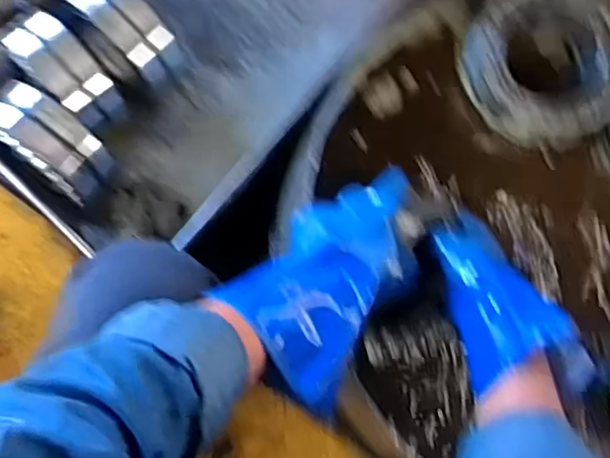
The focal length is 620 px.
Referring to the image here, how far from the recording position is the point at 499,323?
0.500m

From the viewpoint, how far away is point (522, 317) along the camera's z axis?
486 mm

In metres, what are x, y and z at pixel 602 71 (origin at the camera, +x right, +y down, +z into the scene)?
(0.306, -0.165, 0.655)

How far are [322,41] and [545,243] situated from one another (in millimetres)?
408

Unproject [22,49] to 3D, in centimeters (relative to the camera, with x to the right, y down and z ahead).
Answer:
(-30.8, -19.6, 64.3)

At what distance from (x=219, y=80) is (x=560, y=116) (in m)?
0.424

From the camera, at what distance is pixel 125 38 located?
65.6 centimetres

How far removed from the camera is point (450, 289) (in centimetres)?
55.1

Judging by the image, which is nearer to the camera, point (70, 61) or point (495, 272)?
point (495, 272)

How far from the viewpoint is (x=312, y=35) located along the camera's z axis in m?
0.843

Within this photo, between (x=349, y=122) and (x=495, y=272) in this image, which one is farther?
(x=349, y=122)

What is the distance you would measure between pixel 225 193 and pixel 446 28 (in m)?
0.305

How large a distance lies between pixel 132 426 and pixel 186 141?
20.22 inches

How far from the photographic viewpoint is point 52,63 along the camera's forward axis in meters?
0.651

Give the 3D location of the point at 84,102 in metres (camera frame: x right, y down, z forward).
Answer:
(-0.245, -0.141, 0.660)

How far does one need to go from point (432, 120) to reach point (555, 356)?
27.8cm

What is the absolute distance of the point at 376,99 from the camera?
642 millimetres

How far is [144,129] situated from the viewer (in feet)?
2.643

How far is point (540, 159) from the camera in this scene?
2.159 feet

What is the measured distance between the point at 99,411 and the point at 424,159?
0.435 m
